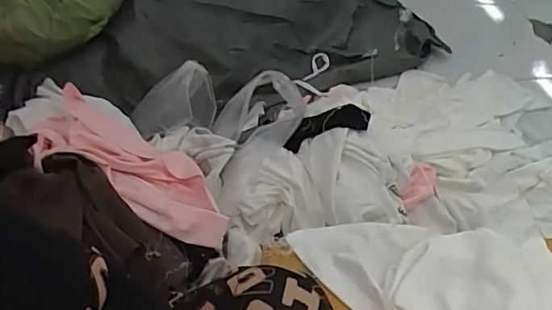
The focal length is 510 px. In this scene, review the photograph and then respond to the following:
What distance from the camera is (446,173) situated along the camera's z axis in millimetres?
974

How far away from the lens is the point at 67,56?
3.618ft

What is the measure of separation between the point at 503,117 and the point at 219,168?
0.671 m

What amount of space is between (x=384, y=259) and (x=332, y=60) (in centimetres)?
82.0

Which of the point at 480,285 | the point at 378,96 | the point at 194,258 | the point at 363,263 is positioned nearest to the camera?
the point at 480,285

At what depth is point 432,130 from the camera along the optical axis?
3.482ft

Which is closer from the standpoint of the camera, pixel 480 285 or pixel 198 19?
pixel 480 285

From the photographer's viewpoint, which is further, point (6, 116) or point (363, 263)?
point (6, 116)

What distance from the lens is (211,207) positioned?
2.771 ft

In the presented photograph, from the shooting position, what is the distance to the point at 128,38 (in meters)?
1.079

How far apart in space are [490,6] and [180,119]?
42.21 inches

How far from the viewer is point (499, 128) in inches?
42.13

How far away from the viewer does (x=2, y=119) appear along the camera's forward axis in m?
0.958

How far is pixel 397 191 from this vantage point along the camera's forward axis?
0.923m

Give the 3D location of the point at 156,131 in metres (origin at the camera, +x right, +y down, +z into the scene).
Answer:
(-0.243, -0.048, 1.032)

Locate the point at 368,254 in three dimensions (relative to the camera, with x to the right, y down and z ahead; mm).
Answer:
(122, 132, 675)

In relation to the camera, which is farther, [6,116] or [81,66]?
[81,66]

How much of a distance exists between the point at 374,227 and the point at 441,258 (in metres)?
0.116

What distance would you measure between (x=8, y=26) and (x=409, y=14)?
3.534 ft

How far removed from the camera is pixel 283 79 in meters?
1.010

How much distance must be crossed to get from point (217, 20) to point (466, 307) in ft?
2.817

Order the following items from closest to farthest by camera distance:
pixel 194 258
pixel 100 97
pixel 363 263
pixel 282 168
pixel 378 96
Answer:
1. pixel 363 263
2. pixel 194 258
3. pixel 282 168
4. pixel 100 97
5. pixel 378 96

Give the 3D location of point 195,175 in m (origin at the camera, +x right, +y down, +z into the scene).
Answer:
(-0.137, 0.035, 0.868)
